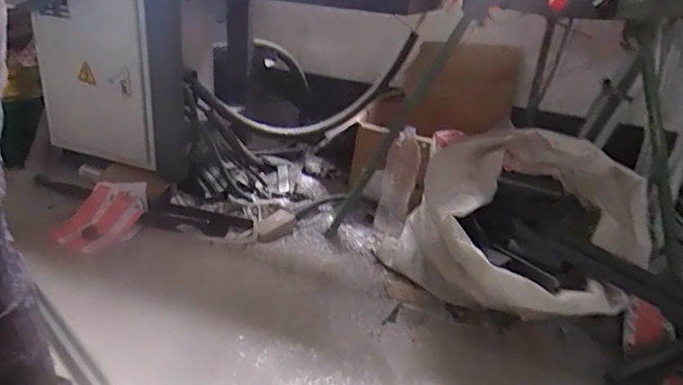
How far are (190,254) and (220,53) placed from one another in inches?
32.35

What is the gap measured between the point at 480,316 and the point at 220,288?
1.932 feet

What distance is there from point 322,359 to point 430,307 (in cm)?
29.9

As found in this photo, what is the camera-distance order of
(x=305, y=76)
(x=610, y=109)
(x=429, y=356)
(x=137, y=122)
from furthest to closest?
(x=305, y=76), (x=610, y=109), (x=137, y=122), (x=429, y=356)

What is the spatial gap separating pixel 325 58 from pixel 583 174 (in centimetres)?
100.8

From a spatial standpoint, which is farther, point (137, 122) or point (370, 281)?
point (137, 122)

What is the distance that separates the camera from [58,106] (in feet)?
4.696

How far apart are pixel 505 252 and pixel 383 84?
841 mm

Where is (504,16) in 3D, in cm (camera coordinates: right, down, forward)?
(41.0, -44.2, 126.3)

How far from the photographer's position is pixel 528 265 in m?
0.951

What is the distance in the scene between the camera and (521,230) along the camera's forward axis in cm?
104.9

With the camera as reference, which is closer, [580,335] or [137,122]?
[580,335]

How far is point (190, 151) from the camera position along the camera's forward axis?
1.418 m

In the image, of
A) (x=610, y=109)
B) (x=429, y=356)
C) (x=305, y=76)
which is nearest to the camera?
(x=429, y=356)

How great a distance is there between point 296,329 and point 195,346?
0.200m

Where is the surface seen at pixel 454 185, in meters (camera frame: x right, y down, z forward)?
(0.237, -0.014, 1.054)

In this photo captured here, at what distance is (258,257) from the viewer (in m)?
1.247

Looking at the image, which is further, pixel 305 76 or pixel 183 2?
pixel 305 76

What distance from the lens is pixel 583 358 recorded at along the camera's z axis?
3.308 feet

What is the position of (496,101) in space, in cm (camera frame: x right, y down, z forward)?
(55.7, -32.8, 180.5)

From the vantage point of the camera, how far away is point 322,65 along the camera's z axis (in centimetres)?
182.8

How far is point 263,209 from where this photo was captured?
142.9cm

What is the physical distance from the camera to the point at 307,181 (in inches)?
60.48
